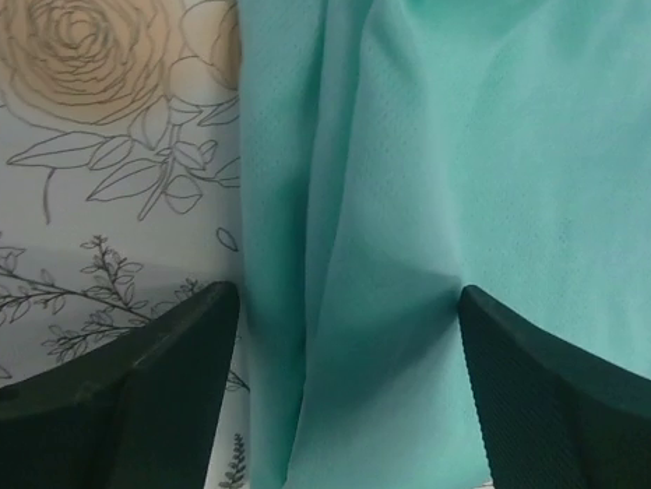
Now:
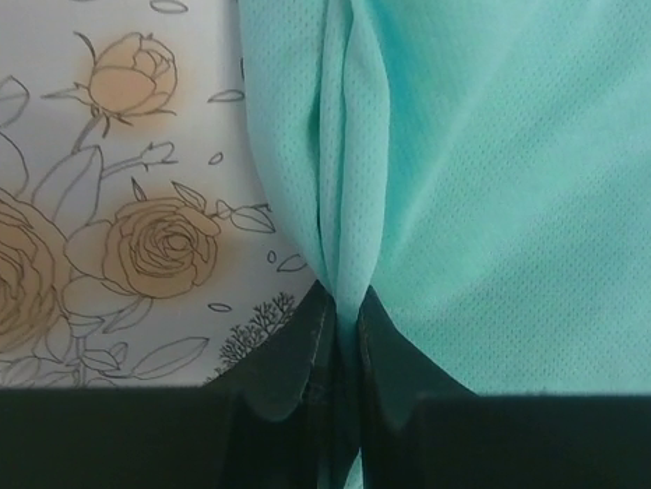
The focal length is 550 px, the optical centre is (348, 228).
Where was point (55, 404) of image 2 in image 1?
on the gripper
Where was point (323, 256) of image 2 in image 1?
moved
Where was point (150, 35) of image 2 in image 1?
out of view
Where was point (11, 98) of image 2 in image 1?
out of view
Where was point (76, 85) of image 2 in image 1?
out of view
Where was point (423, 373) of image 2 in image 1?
on the gripper
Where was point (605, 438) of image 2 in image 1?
on the gripper
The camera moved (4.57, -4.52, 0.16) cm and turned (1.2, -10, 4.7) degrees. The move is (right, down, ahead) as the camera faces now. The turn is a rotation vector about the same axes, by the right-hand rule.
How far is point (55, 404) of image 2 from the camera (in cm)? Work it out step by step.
In image 1: it moves with the camera, so can't triangulate
Estimated depth ≈ 3.2 cm
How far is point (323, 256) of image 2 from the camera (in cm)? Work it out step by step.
In image 1: it moved, so can't triangulate
Estimated depth ≈ 13.3 cm
